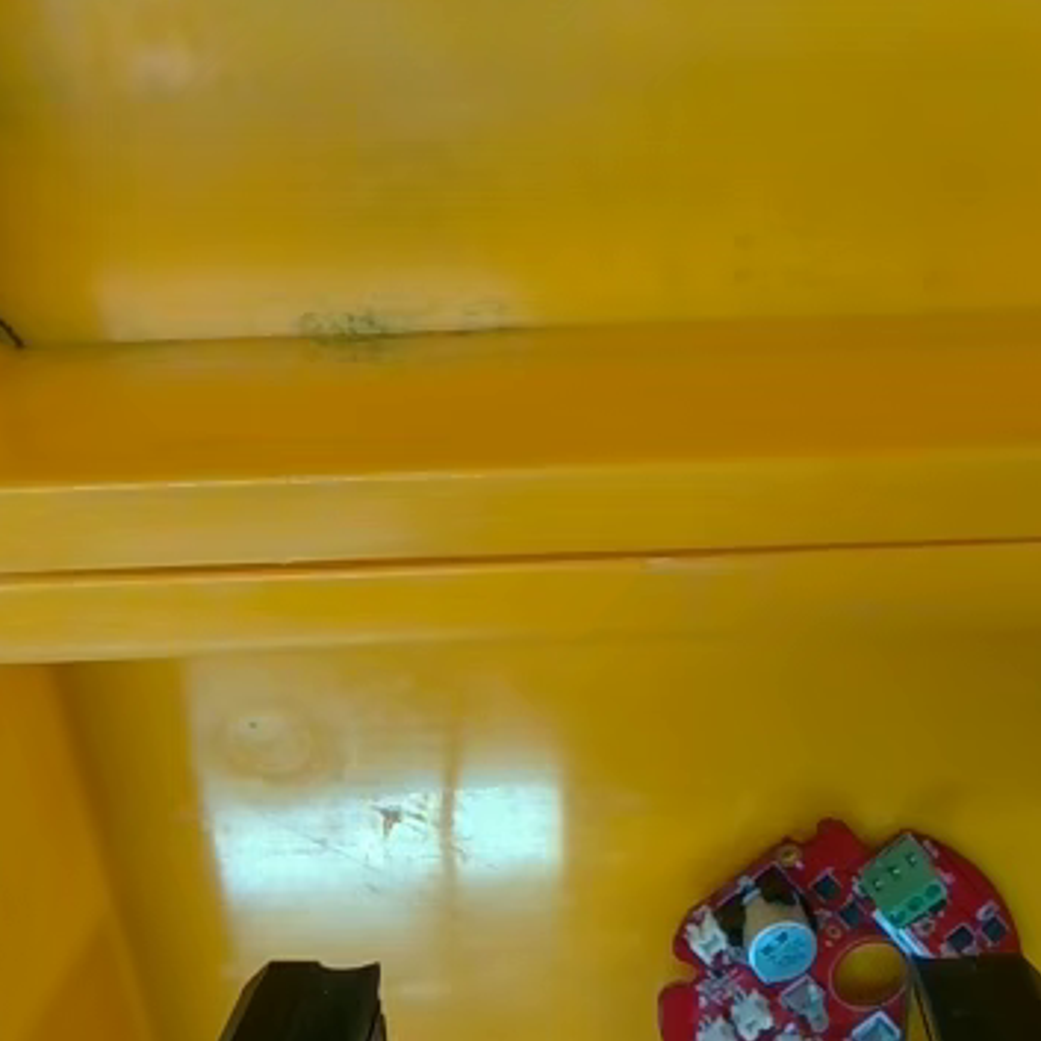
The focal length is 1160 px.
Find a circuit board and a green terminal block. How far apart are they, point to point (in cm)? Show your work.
Circuit board: pixel (762, 1021), depth ≈ 28.0 cm
Green terminal block: pixel (906, 883), depth ≈ 27.6 cm
Gap across the image ≈ 4.9 cm
Depth gap = 28.0 - 27.6 = 0.4 cm
Distance = √(gap across the image² + depth gap²) = √(4.9² + 0.4²) = 4.9 cm
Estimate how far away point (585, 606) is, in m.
0.185
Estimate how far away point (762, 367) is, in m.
0.216
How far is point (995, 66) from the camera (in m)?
0.217
